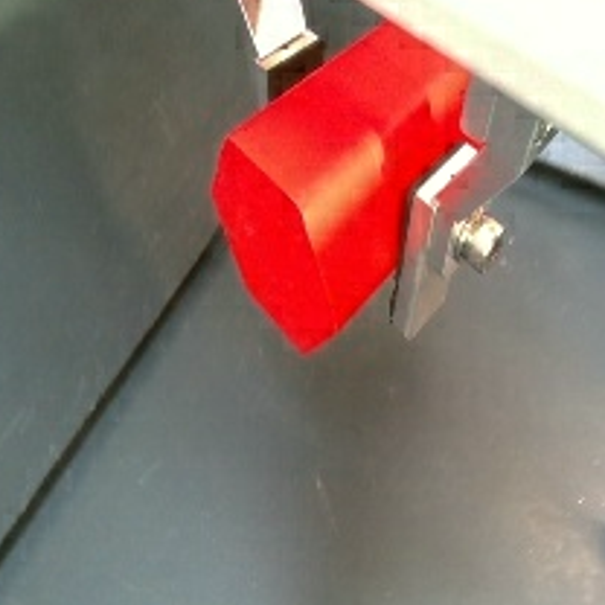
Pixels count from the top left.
### How much is the distance from the surface at (420, 109) to the surface at (472, 239) in millimeters? No need to be exact. Don't use digits.
thirty-five millimetres

### How much is the distance from the surface at (219, 600) to the surface at (568, 312) in millimeters? No need to be exact. Don't use digits.
one hundred eighty millimetres

### How much is the distance from the surface at (173, 365) to the surface at (495, 443) in millimeters? No need to be exact. Don't use digits.
one hundred thirty-seven millimetres

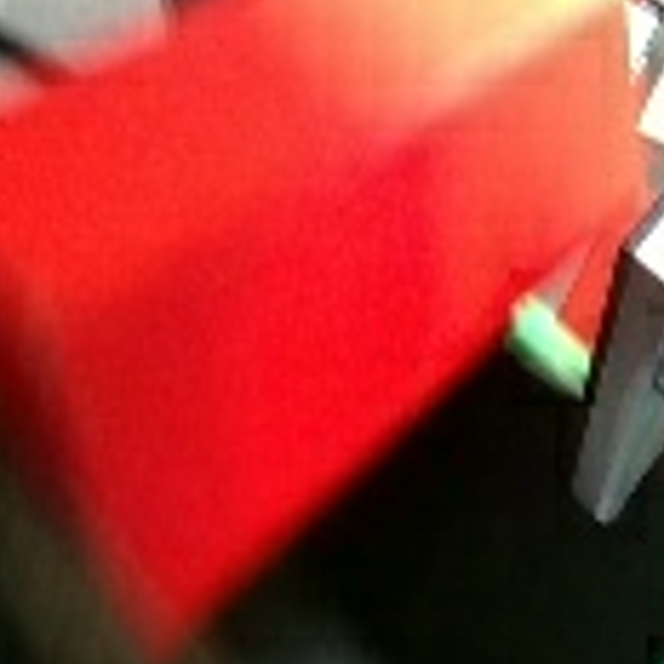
### How much is the distance from the surface at (14, 306) to the surface at (546, 186) in millimeters? No need to be exact. Don't use digits.
seventy-six millimetres

### How much is the distance from the surface at (186, 586) to the surface at (449, 14) in millimeters? No need to be exact. Don't use digits.
seventy-three millimetres

### How much is the distance from the surface at (523, 661) to the surface at (626, 598) in millimeters? No need to be exact. Don't use digits.
nineteen millimetres

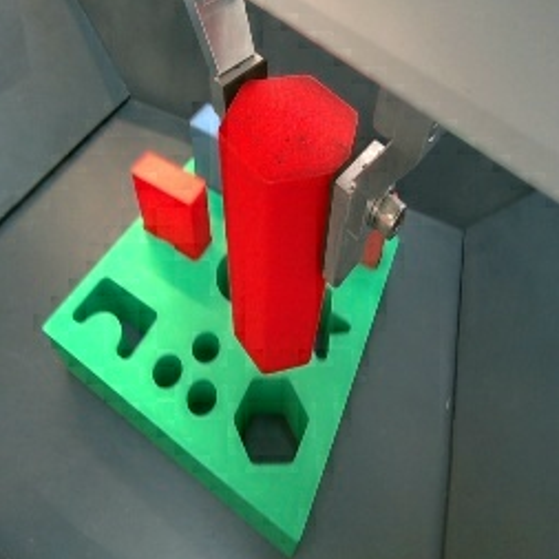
### How much is the distance from the surface at (462, 538) to the surface at (40, 184) in millimeters? No need to be exact. Don't use digits.
five hundred thirteen millimetres

### How much is the distance from the surface at (62, 149) to the surface at (405, 164) in millimeters? No need to be exact. Don't use digits.
four hundred sixty-eight millimetres

### How much is the distance from the surface at (226, 484) to the surface at (213, 420) in millimeters? No need to be exact. Don't use digits.
thirty-four millimetres

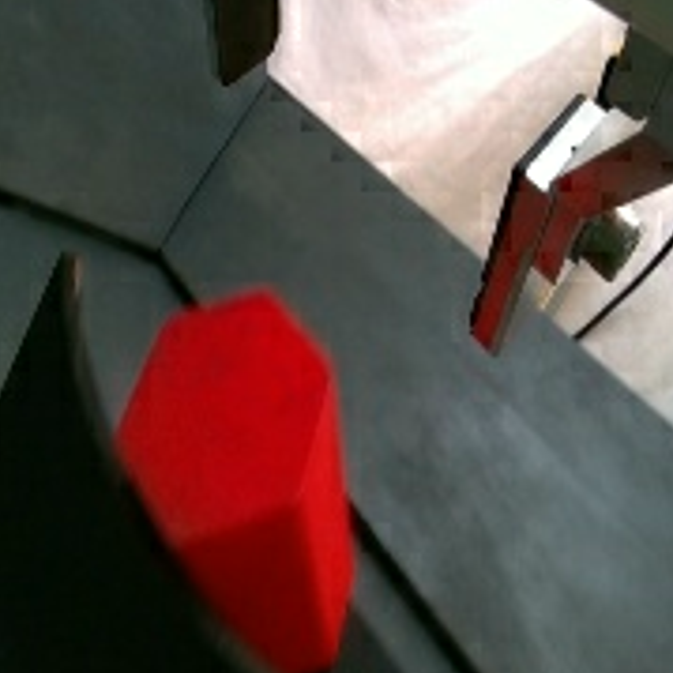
### How much is the distance from the surface at (588, 366) to the surface at (31, 385) in millimeters? No need to be exact. Don't use digits.
three hundred seventy-two millimetres

### How much is the distance from the surface at (486, 20) to the surface at (359, 513) in millimeters? No need to be exact. Don't use digits.
four hundred thirty-eight millimetres

### How much is the distance from the surface at (84, 486) to the surface at (573, 84) in millimeters? No need to be exact. Don't use digits.
five hundred twenty millimetres

